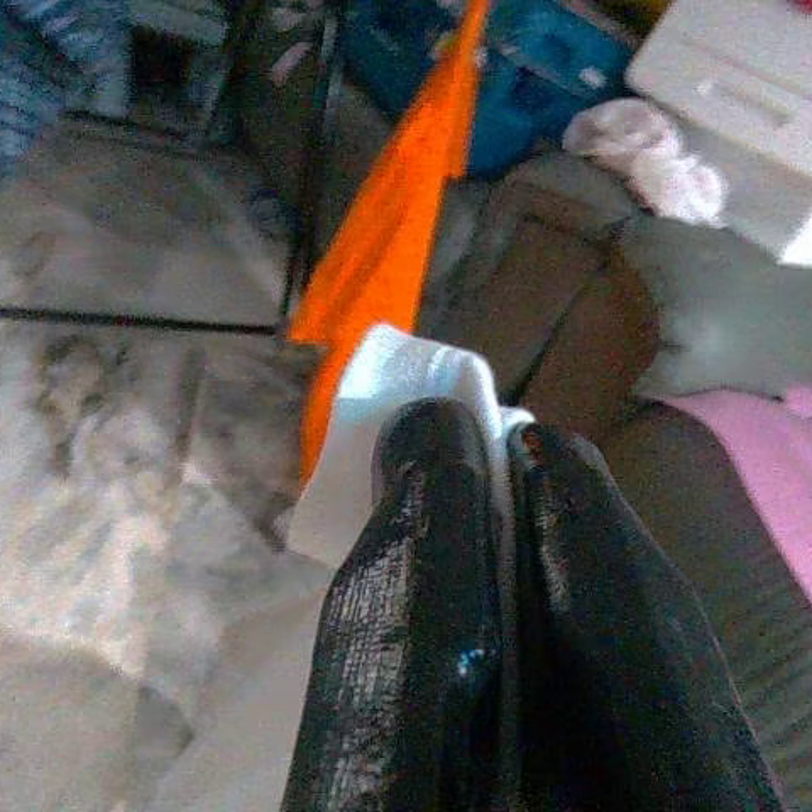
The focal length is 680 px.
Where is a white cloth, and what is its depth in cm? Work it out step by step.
Location: (625, 134)
Edge pixels: (585, 110), (722, 206)
Size in pixels = sqrt((722 - 585)**2 + (206 - 110)**2) = 167 px
True size ~ 21.9 cm
Distance = focal length * true size / size in pixels = 680 * 21.9 / 167 = 89.2 cm
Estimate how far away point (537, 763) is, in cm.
6.1
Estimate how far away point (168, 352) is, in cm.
103.4
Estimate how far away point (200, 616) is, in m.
0.767
